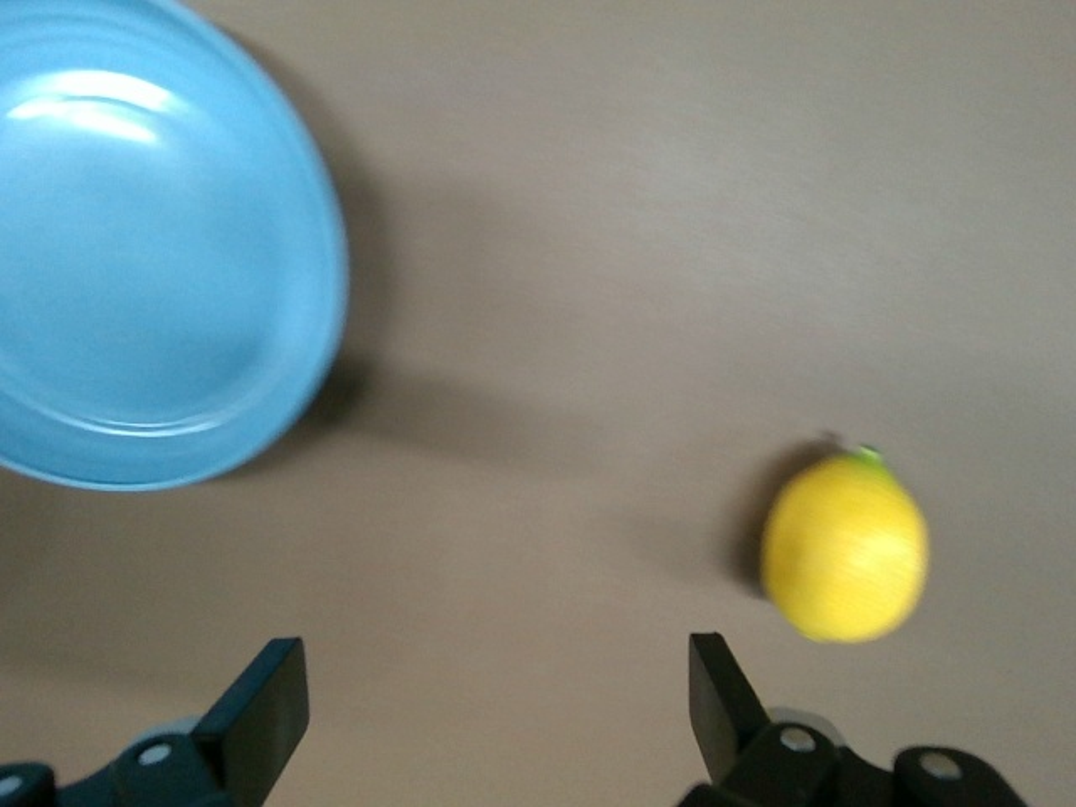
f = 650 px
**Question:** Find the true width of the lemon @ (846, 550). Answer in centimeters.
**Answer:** Just about 7.4 cm.

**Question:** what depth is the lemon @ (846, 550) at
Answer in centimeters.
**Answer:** 26.9 cm, roughly.

